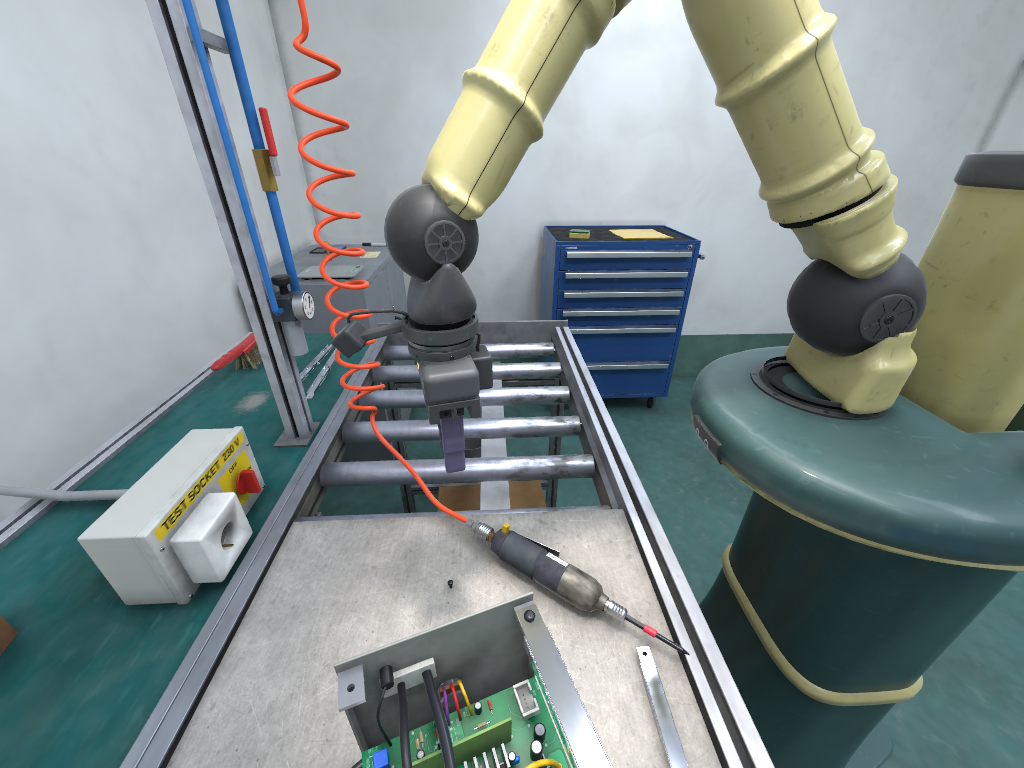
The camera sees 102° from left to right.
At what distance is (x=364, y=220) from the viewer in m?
2.225

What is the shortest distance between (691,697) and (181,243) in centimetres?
162.1

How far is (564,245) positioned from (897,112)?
190.1 cm

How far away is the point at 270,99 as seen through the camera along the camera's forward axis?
1782mm

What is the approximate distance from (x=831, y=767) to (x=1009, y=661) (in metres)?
1.086

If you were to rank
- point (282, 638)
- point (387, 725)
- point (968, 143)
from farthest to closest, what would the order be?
point (968, 143) > point (282, 638) > point (387, 725)

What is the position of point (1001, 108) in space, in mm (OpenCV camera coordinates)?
(2513, -1415, 2124)

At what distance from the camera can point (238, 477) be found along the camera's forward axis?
2.092 ft

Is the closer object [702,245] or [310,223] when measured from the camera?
[310,223]

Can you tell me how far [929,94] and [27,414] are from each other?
364.6cm

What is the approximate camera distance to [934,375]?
1.527ft

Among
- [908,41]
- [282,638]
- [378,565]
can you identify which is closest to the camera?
[282,638]

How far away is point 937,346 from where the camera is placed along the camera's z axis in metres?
0.461

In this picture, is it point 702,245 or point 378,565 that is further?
point 702,245

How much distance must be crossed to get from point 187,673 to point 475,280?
217.1 centimetres

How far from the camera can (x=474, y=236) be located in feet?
1.084

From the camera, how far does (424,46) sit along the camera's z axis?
6.170 ft

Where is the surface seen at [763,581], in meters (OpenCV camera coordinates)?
(0.419, 0.329, 0.690)

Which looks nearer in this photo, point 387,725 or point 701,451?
point 387,725

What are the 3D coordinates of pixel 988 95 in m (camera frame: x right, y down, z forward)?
(2.419, -1.465, 2.100)

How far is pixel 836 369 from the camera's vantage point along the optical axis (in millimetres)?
454

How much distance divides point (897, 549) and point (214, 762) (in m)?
0.656

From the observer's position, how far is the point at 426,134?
2048 mm
